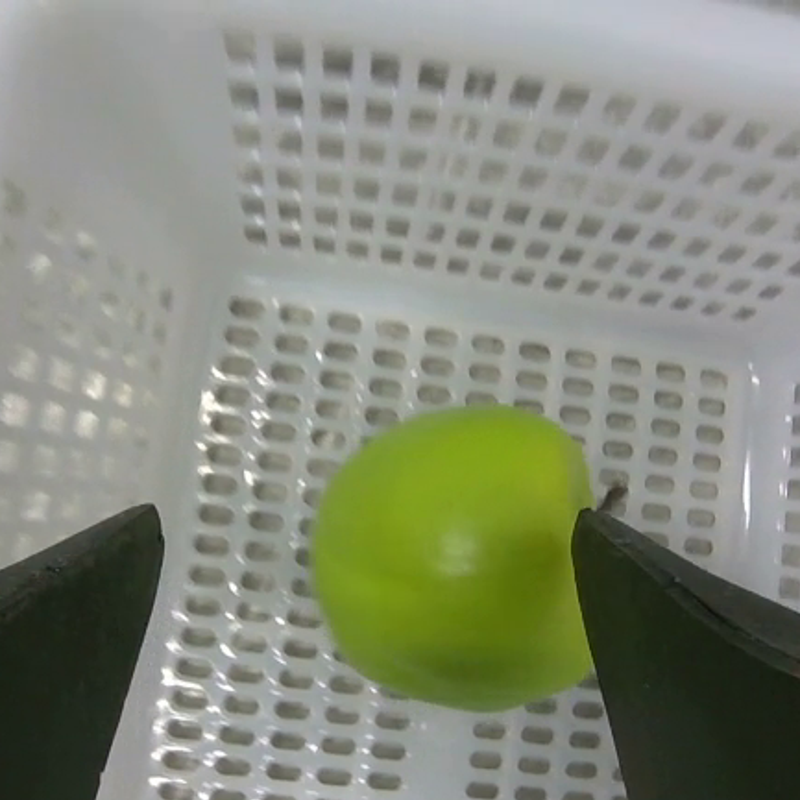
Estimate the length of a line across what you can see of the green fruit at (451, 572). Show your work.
Physical size ≈ 7.1 cm
Edge pixels: (450, 704), (453, 410)
Apparent size = √((453 − 450)² + (704 − 410)²) = 294 px
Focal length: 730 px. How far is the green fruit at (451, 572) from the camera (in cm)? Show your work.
Depth = focal length × physical size / apparent size = 730 × 7.1 / 294 = 17.6 cm
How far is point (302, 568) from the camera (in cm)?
22.8
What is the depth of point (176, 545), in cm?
22.6
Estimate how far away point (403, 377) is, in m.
0.236
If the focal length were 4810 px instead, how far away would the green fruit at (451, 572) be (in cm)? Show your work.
Depth = focal length × physical size / apparent size = 4810 × 7.1 / 294 = 116.2 cm
